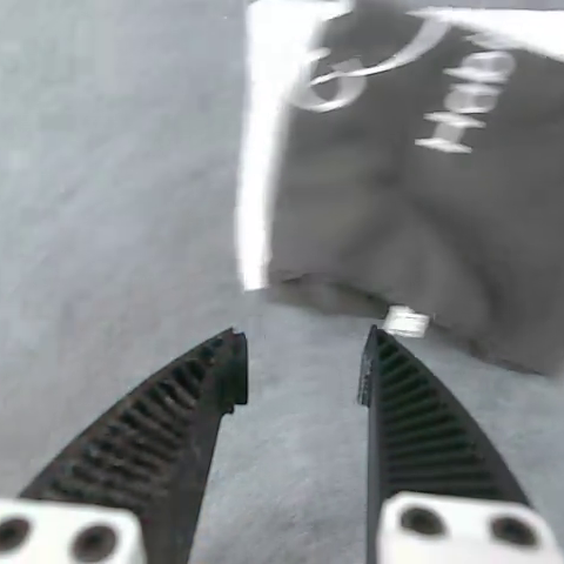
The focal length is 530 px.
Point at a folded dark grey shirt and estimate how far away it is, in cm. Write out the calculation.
Position in the image: (460, 201)
Edge pixels: (421, 313), (502, 38)
Size in pixels = √((502 − 421)² + (313 − 38)²) = 287 px
True size ≈ 13.6 cm
Depth = focal length × true size ÷ size in pixels = 530 × 13.6 ÷ 287 = 25.1 cm
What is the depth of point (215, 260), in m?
0.28
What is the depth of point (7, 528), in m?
0.07
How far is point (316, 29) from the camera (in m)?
0.26
